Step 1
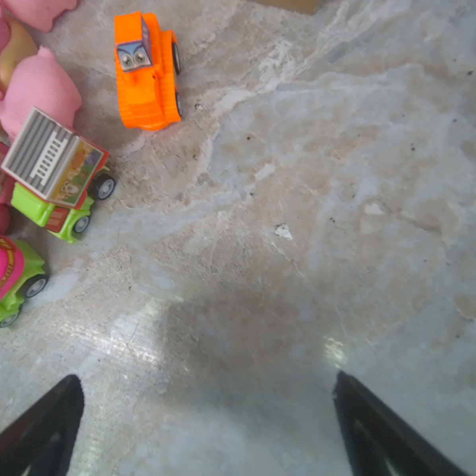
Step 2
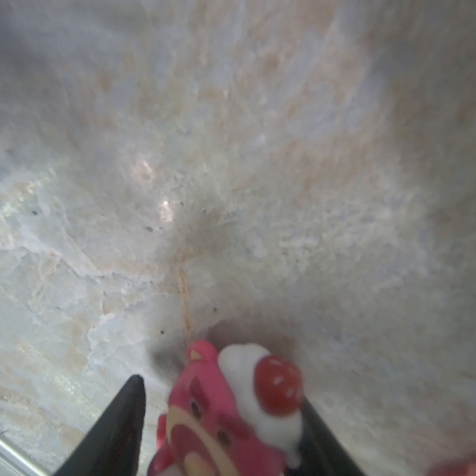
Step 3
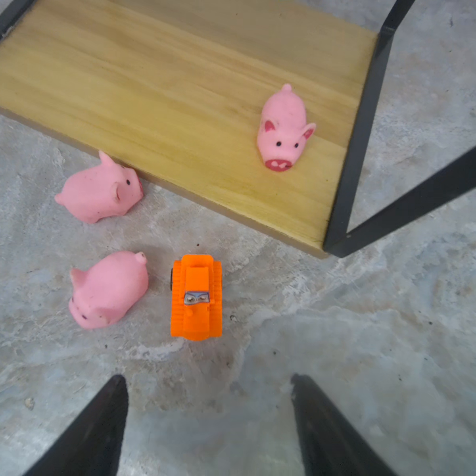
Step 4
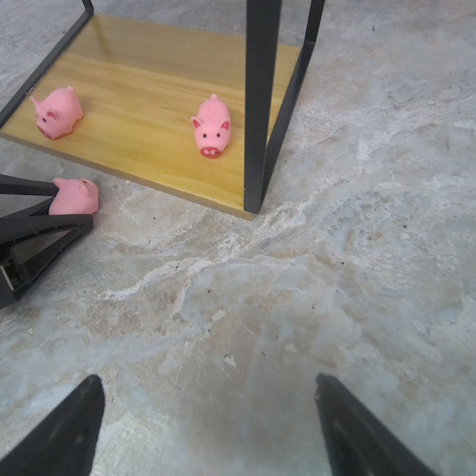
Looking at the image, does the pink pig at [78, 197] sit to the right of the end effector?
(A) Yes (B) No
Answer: B
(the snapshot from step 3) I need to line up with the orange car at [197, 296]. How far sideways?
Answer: 0.5 cm left
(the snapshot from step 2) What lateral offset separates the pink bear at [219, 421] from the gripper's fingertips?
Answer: 0.3 cm right
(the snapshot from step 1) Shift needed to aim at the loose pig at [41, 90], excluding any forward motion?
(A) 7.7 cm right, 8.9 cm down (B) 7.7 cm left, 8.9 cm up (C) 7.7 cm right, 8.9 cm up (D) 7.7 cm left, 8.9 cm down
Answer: B
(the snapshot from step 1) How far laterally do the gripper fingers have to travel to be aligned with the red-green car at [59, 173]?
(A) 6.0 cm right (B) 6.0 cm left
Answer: B
